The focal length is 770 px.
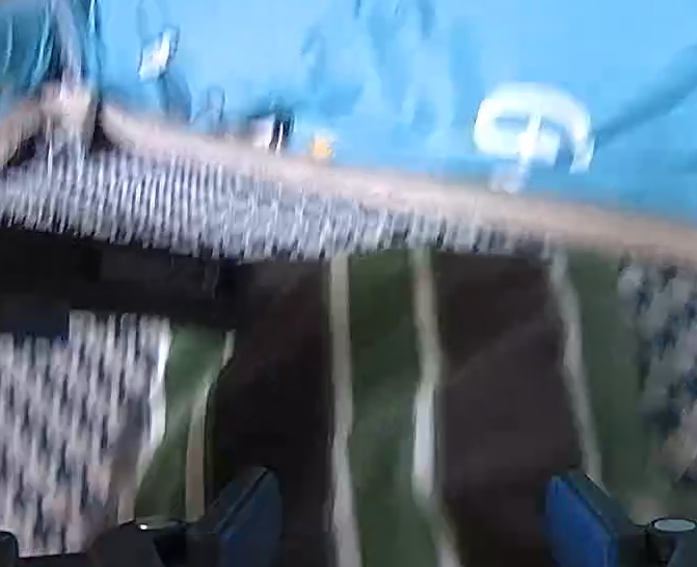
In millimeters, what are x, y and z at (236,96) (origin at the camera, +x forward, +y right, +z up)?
(609, -91, 150)

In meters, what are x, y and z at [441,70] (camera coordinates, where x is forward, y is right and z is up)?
(0.461, 0.056, 0.131)

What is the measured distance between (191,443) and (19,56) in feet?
2.15

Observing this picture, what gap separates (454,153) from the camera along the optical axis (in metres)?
0.46

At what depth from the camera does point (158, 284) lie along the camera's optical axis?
0.622 feet

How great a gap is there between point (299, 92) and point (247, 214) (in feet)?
0.37

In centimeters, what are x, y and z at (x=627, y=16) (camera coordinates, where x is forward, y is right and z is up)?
(36.6, 14.2, 13.9)

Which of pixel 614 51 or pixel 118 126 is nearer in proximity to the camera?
pixel 614 51

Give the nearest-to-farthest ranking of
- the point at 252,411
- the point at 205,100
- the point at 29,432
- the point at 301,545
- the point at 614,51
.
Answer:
the point at 301,545
the point at 252,411
the point at 29,432
the point at 614,51
the point at 205,100

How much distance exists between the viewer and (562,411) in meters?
0.21

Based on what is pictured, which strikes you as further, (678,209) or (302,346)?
(678,209)

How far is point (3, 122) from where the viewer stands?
71.7 cm

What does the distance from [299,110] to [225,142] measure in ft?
0.23

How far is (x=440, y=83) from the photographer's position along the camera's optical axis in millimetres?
463

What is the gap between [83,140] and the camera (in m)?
0.69

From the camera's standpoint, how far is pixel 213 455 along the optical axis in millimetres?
232

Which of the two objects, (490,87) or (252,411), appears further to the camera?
(490,87)

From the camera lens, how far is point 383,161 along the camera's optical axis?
0.49m

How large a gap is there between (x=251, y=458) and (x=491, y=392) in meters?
0.07

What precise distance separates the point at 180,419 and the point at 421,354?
0.281ft

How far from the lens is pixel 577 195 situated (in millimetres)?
401

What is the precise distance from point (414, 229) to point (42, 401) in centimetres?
21.8

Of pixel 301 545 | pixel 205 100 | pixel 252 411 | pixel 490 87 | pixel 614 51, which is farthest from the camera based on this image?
pixel 205 100
